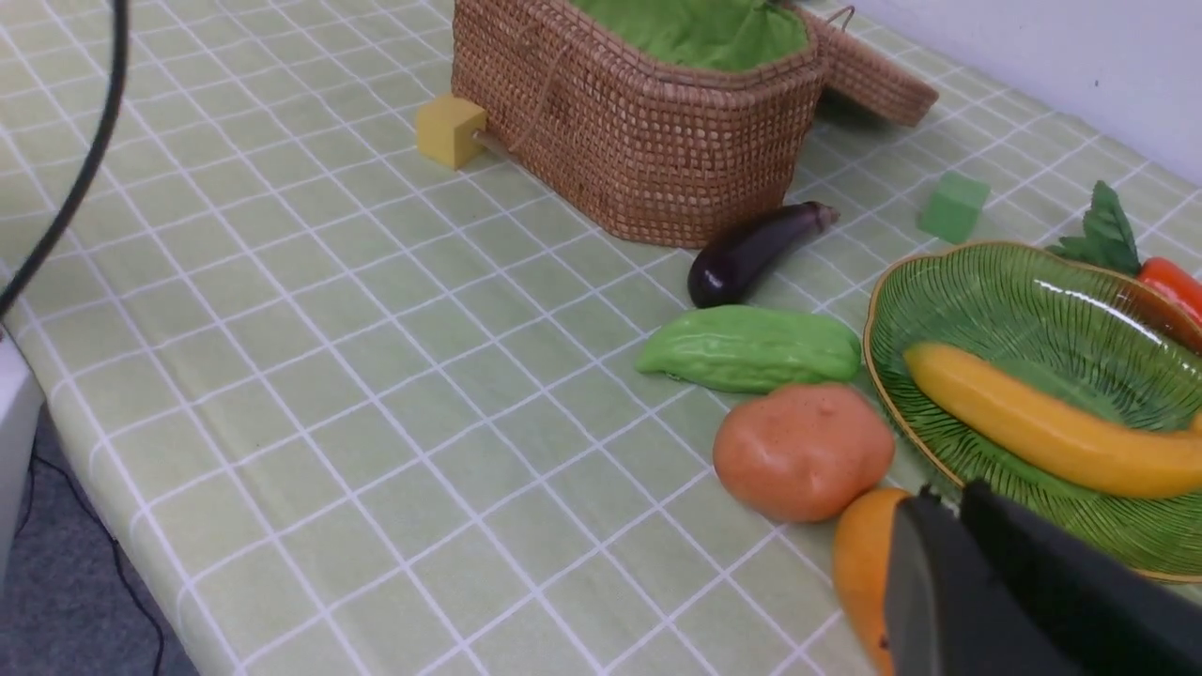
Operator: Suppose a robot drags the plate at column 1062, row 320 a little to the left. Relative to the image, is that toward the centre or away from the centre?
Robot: toward the centre
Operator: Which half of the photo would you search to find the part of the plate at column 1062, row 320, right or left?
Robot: right
